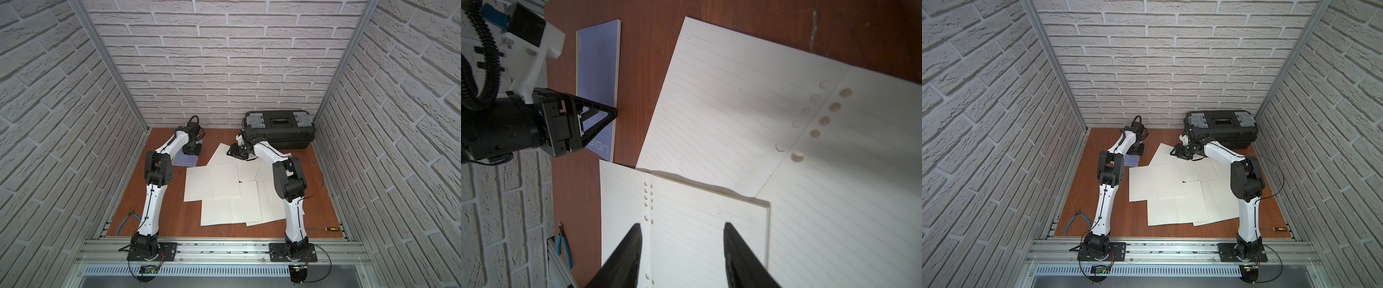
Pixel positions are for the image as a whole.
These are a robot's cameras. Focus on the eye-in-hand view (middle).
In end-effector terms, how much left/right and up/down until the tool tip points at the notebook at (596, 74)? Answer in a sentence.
For a straight-on approach to the notebook at (596, 74), shift the end effector 16.3 cm to the left and 6.0 cm up.
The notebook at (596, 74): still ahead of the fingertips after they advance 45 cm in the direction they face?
no
